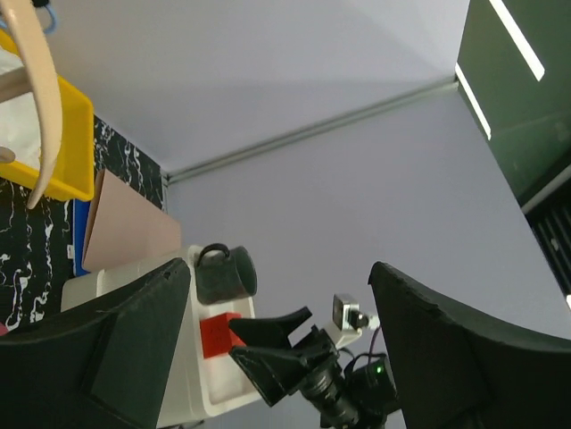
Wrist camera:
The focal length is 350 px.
Input: I want to know how far the red block at pixel [219, 335] is from the camera. (Unit: cm) Use a full sentence.
Output: The red block at pixel [219, 335] lies at roughly 54.0 cm from the camera.
Input: I want to know how far the dark mug at pixel [224, 274] is from the camera. (Unit: cm) Use a full sentence.
Output: The dark mug at pixel [224, 274] lies at roughly 56.9 cm from the camera.
Input: I want to know how far the spot at [233, 315] is from the camera. (Unit: cm) Use a full sentence.
Output: The spot at [233, 315] lies at roughly 56.5 cm from the camera.
Input: I want to know how far the spot at [182, 345] is from the camera. (Unit: cm) Use a full sentence.
Output: The spot at [182, 345] lies at roughly 53.5 cm from the camera.
Input: I want to know how far the spot at [294, 103] is from the camera. (Unit: cm) Use a full sentence.
Output: The spot at [294, 103] lies at roughly 97.9 cm from the camera.
Input: I want to know how far the spot at [381, 206] is from the camera. (Unit: cm) Use a full sentence.
Output: The spot at [381, 206] lies at roughly 97.9 cm from the camera.
Input: Estimate depth: the spot at [175, 298]. (Unit: cm) Use a full sentence.
Output: The camera is separated from the spot at [175, 298] by 12.2 cm.
